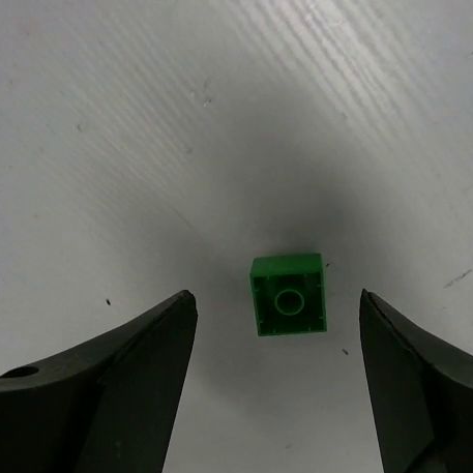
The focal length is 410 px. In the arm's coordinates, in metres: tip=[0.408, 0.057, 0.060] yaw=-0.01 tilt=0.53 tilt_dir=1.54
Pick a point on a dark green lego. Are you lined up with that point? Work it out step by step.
Dark green lego: pixel (286, 282)
Spot straight below the gripper: (279, 269)
Gap right in the picture ≈ 0.003 m
Gap up in the picture ≈ -0.007 m
Picture right, in the arm's axes = (cos(yaw), sin(yaw)) = (cos(-0.01), sin(-0.01)) = (1.000, -0.010)
Picture up, in the arm's axes = (-sin(yaw), cos(yaw)) = (0.010, 1.000)
Move = gap right × picture right + gap up × picture up = 0.003 × (1.000, -0.010) + (-0.007) × (0.010, 1.000) = (0.003, -0.007) m
Target = tip + move = (0.408, 0.057) + (0.003, -0.007) = (0.411, 0.050) m
Length of the move = √(0.003² + (-0.007)²) = 0.008 m
Lined up (within 0.02 m)? 0.008 < 0.02, so yes
